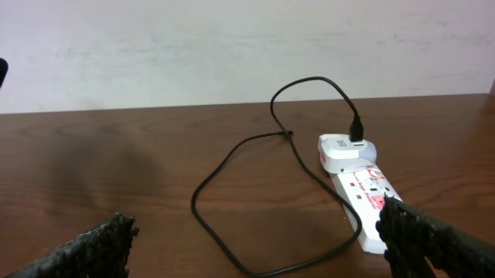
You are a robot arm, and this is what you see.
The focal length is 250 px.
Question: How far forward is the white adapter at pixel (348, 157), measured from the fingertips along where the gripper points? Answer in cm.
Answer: 21.3 cm

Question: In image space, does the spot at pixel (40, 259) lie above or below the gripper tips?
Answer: below

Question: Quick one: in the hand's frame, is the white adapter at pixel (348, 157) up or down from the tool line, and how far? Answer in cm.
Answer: down by 8.7 cm

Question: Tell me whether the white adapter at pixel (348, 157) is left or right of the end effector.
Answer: right

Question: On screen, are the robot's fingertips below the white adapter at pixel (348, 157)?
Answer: yes

